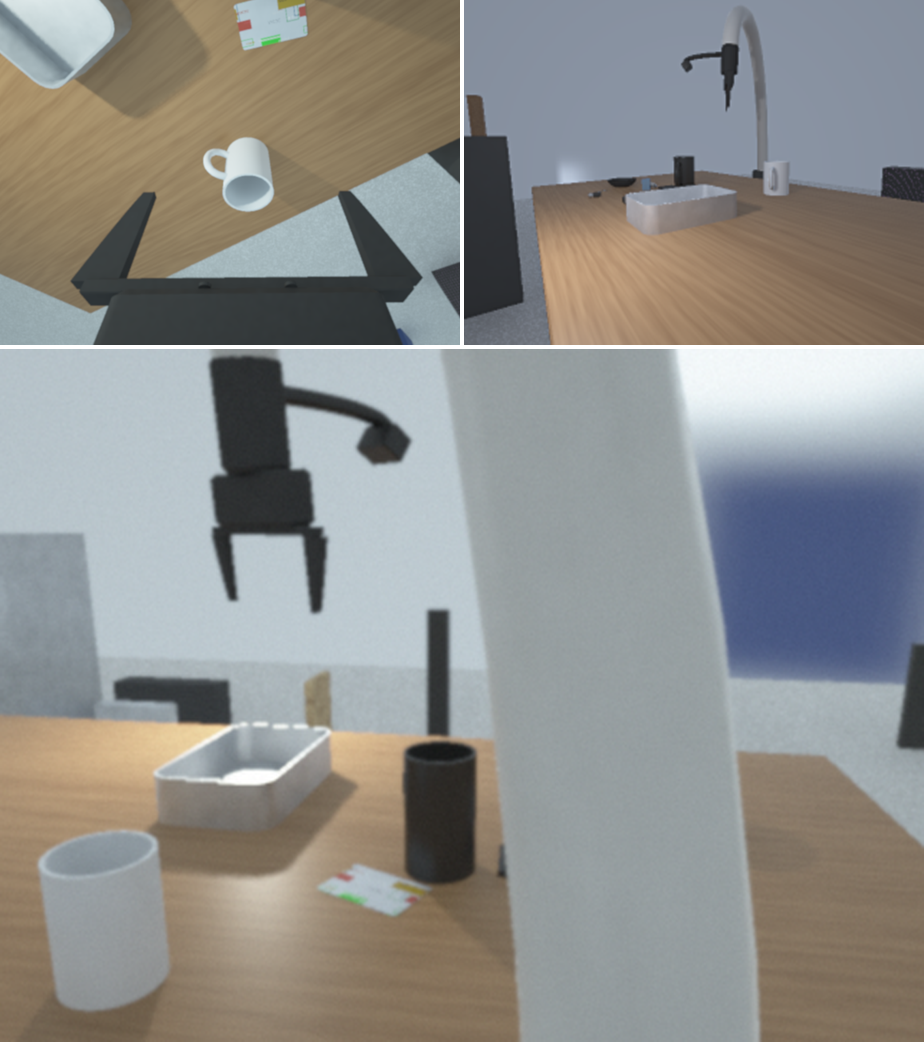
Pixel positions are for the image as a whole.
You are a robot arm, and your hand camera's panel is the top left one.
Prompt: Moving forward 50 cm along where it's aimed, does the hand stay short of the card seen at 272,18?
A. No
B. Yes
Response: A

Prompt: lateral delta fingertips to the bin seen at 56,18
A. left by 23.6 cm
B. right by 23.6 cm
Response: A

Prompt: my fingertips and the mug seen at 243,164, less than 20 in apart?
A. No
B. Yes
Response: B

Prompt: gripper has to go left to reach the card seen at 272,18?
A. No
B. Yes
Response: A

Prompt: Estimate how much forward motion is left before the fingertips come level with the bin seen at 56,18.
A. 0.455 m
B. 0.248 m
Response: B

